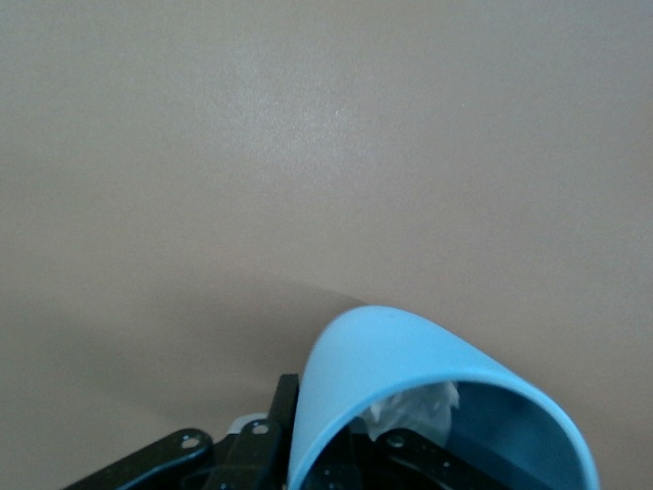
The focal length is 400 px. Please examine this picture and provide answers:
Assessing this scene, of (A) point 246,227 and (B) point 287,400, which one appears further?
(A) point 246,227

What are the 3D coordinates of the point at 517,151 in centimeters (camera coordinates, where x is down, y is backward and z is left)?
(-4.9, -19.9, -9.5)

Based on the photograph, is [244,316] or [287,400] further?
[244,316]

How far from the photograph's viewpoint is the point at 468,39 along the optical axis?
0.643 feet

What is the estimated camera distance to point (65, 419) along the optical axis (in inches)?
8.24

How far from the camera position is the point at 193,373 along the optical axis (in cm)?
20.7

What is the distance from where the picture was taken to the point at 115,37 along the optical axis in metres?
0.197

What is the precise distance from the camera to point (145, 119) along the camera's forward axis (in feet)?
0.654

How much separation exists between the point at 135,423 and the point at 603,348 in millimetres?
250

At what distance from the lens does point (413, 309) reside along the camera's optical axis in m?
0.204

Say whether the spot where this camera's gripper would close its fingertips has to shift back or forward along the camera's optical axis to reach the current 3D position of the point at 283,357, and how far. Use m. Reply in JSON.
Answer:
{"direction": "forward", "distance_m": 0.042}

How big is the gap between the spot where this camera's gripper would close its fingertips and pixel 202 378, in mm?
72

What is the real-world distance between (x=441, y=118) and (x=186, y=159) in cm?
13.1

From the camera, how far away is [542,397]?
0.184 meters

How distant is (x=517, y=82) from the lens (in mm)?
196

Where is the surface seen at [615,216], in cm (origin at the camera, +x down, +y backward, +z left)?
(-1.7, -20.0, -14.6)

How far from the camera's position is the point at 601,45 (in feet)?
0.639

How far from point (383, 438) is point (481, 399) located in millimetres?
83

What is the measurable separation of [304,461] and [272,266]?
0.383ft

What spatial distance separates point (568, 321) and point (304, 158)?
0.526 ft

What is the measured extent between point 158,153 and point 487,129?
167 mm

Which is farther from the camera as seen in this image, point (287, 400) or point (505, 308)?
point (505, 308)

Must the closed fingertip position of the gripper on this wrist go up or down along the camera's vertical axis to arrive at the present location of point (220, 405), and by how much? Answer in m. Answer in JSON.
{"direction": "down", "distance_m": 0.021}

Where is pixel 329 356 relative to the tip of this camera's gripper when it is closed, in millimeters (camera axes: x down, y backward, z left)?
(-20, 9, -10)

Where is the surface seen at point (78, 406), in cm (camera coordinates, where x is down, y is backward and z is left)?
(8.4, -20.9, 13.4)
